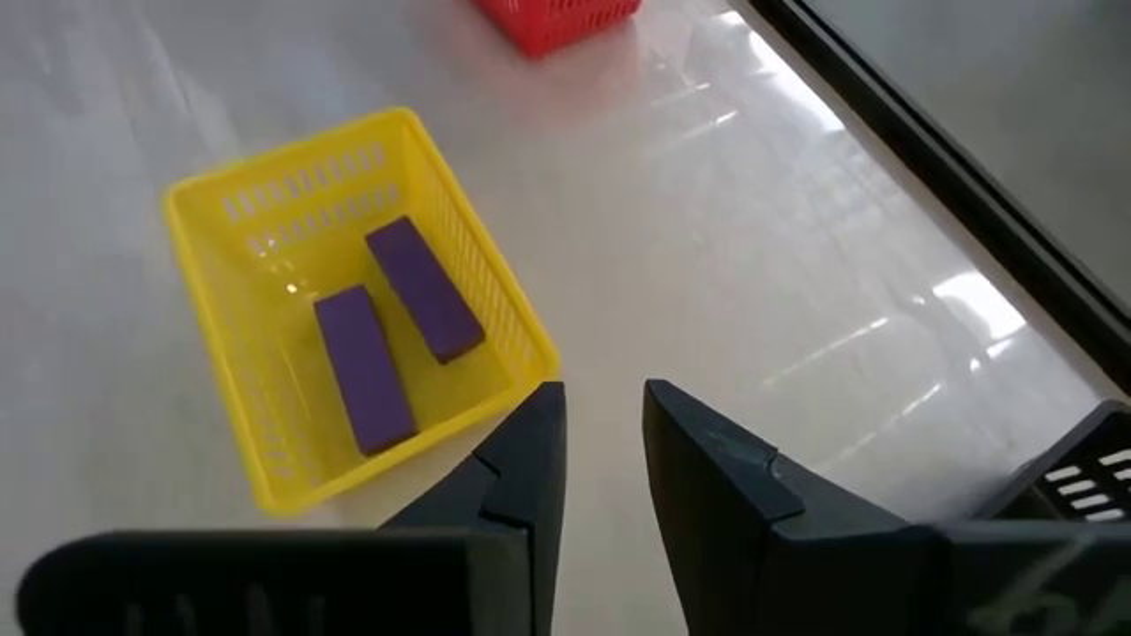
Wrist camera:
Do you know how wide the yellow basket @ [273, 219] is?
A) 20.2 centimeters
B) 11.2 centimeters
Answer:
B
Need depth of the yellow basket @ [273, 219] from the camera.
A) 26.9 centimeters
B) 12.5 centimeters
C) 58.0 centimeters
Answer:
A
